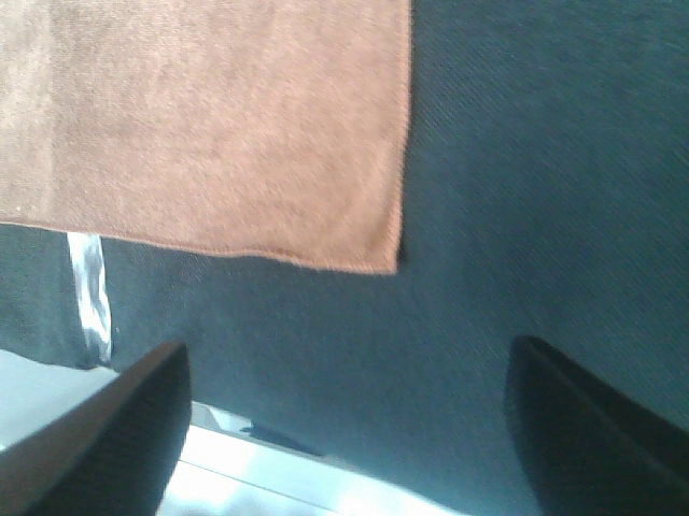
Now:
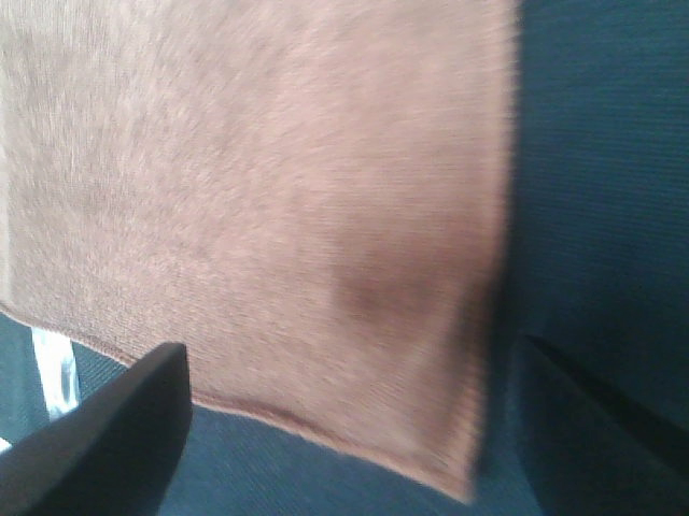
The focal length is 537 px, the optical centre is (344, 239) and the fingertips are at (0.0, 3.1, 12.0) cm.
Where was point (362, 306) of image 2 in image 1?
[328, 170]
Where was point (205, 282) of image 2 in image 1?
[218, 172]
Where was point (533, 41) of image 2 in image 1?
out of view
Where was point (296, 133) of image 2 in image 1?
[283, 61]
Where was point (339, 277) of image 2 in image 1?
[313, 153]
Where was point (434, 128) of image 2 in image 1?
[371, 46]
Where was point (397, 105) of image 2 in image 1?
[349, 35]
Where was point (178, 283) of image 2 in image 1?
[196, 177]
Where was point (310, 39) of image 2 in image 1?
out of view
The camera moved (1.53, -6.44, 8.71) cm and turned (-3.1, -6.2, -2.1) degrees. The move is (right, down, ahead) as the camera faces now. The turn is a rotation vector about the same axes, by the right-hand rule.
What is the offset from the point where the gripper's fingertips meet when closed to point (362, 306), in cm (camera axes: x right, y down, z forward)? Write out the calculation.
In image 1: (328, 170)
Lens distortion: small
With the camera's turn undone = (328, 170) rotated by (3.1, 6.2, 2.1) degrees = (389, 140)
Shift in y = 140 - 306 = -166 px
Pixels from centre = 140 - 239 = -99 px
Depth = (focal length · move down - pixels from centre · move ahead) / shift = (537 · (-6.44) - (-99) · 8.71) / (-166) = (-3458.28 - (-862.29)) / (-166) = -2595.99 / (-166) = 15.6 cm
Right of the camera = (x - centre x) · depth / focal length = (362 - 344) · 15.6 / 537 = 0.5 cm
Down from the camera = (y - centre y) · depth / focal length = (306 - 239) · 15.6 / 537 = 1.9 cm
Offset = (right, down, depth) - fingertips = (0.5, 1.9, 15.6) - (0.0, 3.1, 12.0) = (0.5, -1.2, 3.6) cm
Between the fingers? no
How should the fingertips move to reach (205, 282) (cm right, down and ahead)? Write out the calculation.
In image 1: (218, 172)
Lens distortion: small
With the camera's turn undone = (218, 172) rotated by (3.1, 6.2, 2.1) degrees = (280, 140)
Shift in y = 140 - 282 = -142 px
Pixels from centre = 140 - 239 = -99 px
Depth = (focal length · move down - pixels from centre · move ahead) / shift = (537 · (-6.44) - (-99) · 8.71) / (-142) = (-3458.28 - (-862.29)) / (-142) = -2595.99 / (-142) = 18.3 cm
Right of the camera = (x - centre x) · depth / focal length = (205 - 344) · 18.3 / 537 = -4.7 cm
Down from the camera = (y - centre y) · depth / focal length = (282 - 239) · 18.3 / 537 = 1.5 cm
Offset = (right, down, depth) - fingertips = (-4.7, 1.5, 18.3) - (0.0, 3.1, 12.0) = (-4.7, -1.6, 6.3) cm
Between the fingers? no
